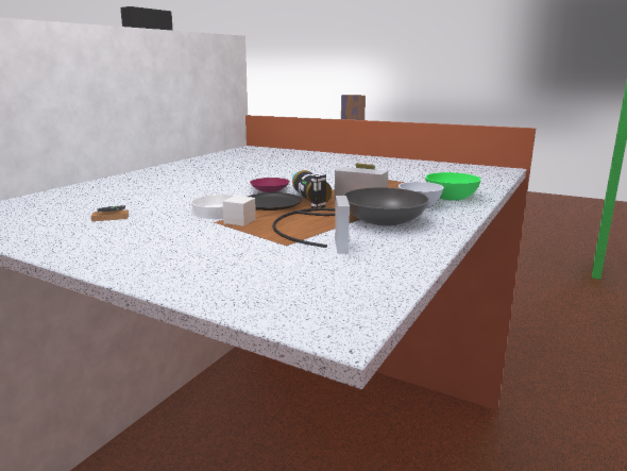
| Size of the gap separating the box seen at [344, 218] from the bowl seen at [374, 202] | 6.9 cm |
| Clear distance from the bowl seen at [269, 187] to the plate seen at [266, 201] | 3.0 cm |
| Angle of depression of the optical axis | 19° |
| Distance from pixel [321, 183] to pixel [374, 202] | 13.1 cm |
